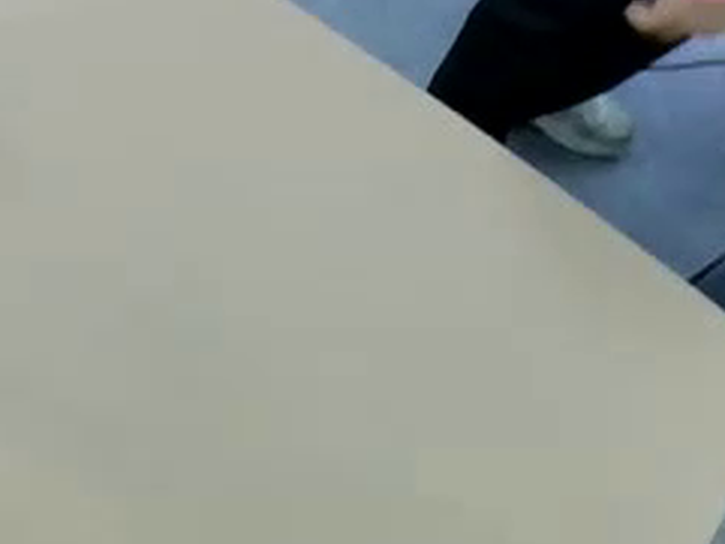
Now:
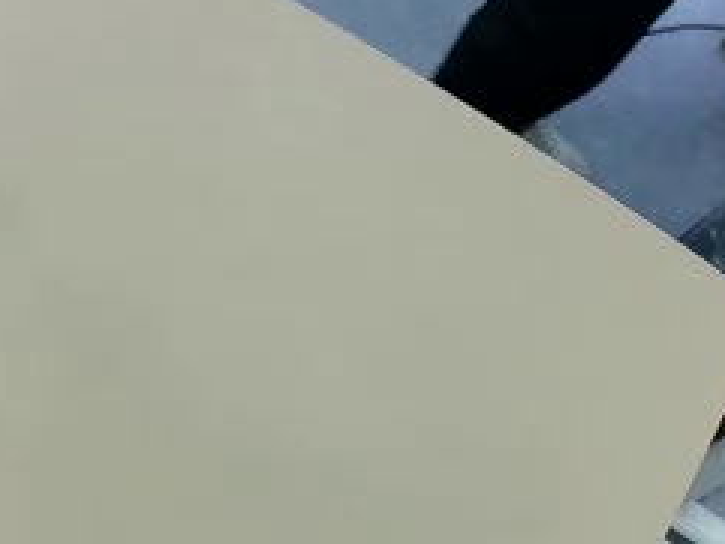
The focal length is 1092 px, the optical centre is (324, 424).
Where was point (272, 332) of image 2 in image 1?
[299, 370]
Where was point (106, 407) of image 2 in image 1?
[128, 438]
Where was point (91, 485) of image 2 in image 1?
[110, 517]
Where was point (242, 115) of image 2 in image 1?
[278, 144]
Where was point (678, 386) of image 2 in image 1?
[700, 444]
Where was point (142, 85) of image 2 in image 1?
[178, 107]
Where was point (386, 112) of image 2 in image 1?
[424, 149]
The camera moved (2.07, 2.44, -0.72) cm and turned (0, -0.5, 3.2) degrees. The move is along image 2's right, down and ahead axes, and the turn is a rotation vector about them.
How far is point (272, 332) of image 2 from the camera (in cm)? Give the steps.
In image 1: (299, 370)
Lens distortion: small
Corrected for the turn = (299, 370) rotated by (0, 0.5, -3.2) degrees = (306, 371)
Parallax in y = 371 − 332 = 39 px
Pixels from centre = 371 − 424 = -53 px
Depth = (focal length × move down − pixels from centre × move ahead) ÷ parallax = (1092 × 2.44 − (-53) × (-0.72)) ÷ 39 = (2664.48 − 38.16) ÷ 39 = 2626.32 ÷ 39 = 67.3 cm
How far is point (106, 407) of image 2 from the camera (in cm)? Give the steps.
In image 1: (128, 438)
Lens distortion: small
Corrected for the turn = (128, 438) rotated by (0, 0.5, -3.2) degrees = (139, 449)
Parallax in y = 449 − 407 = 42 px
Pixels from centre = 449 − 424 = 25 px
Depth = (focal length × move down − pixels from centre × move ahead) ÷ parallax = (1092 × 2.44 − 25 × (-0.72)) ÷ 42 = (2664.48 − (-18)) ÷ 42 = 2682.48 ÷ 42 = 63.9 cm
